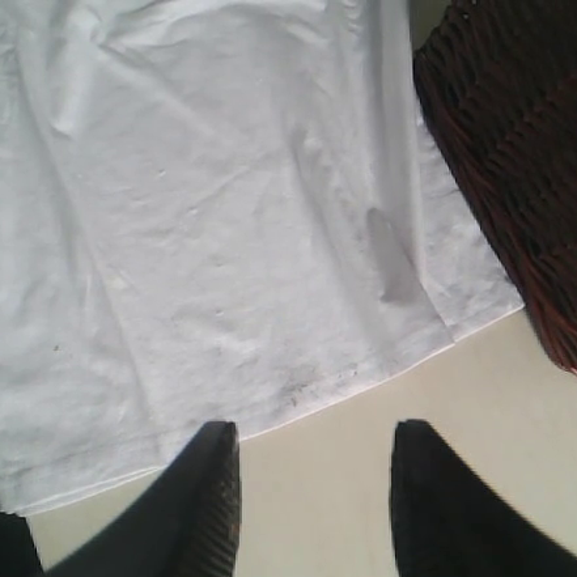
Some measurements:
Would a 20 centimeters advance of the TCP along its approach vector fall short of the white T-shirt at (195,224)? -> yes
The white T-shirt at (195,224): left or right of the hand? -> Left.
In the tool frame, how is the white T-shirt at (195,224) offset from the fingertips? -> Left by 7.7 centimeters; down by 3.9 centimeters; forward by 32.7 centimeters.
